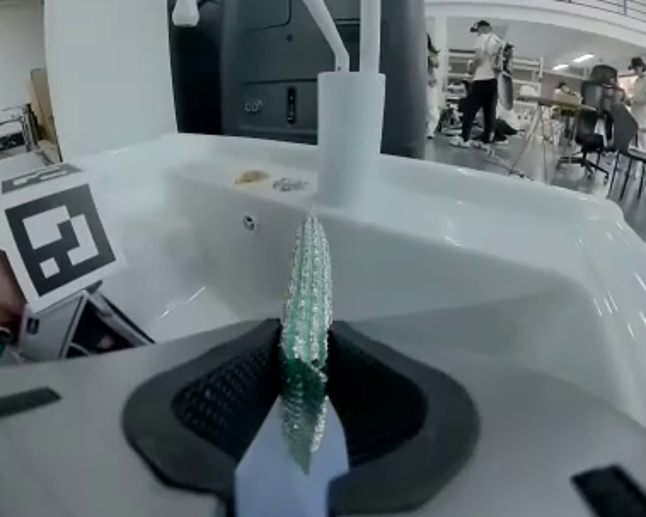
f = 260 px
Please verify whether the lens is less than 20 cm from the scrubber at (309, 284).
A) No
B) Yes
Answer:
B
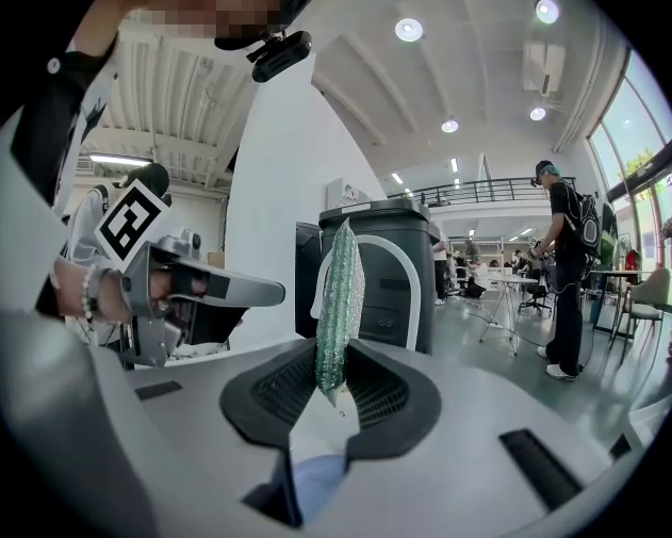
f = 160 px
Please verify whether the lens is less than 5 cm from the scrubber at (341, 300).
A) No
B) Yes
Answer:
A
